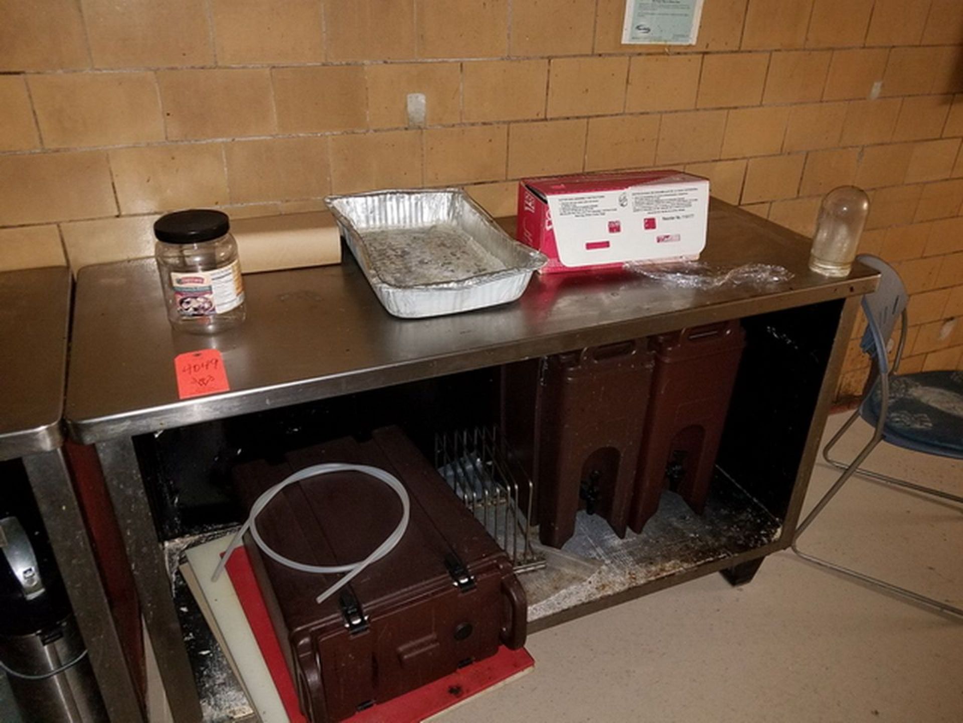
- Camera-to-aluminum foil baking pan @ column 433, row 252 range?
- 7.0 ft
- Distance of the roll of brown paper @ column 287, row 241 relative to the red and white cardboard box @ column 614, row 219?
- 2.3 ft
- Tell me how far into the scene the roll of brown paper sits, measured from the camera.
- 6.8 ft
